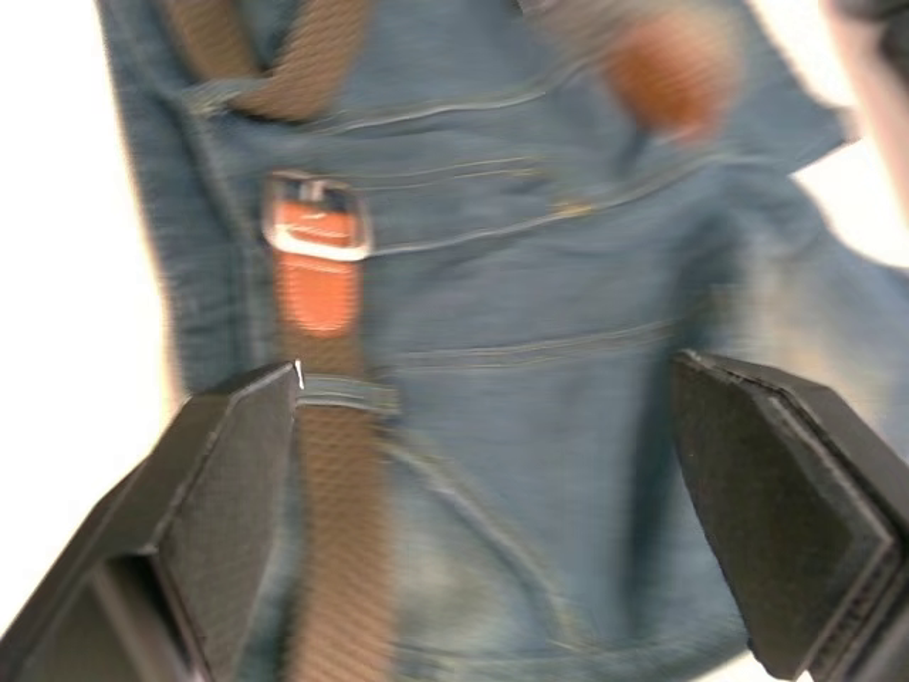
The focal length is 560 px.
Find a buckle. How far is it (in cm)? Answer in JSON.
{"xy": [327, 195], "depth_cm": 23.5}
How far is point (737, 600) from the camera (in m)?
0.078
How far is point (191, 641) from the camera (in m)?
0.063
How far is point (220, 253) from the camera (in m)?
0.218
